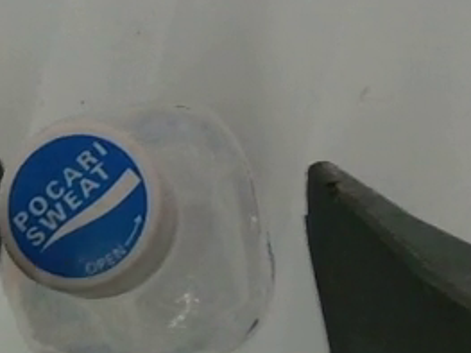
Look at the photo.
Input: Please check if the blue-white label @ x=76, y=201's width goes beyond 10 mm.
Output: Yes
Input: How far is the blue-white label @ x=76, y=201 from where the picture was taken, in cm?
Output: About 11.6 cm
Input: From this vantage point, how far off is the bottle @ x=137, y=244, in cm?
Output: About 11.4 cm
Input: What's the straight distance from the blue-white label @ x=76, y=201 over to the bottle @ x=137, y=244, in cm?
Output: About 1.2 cm
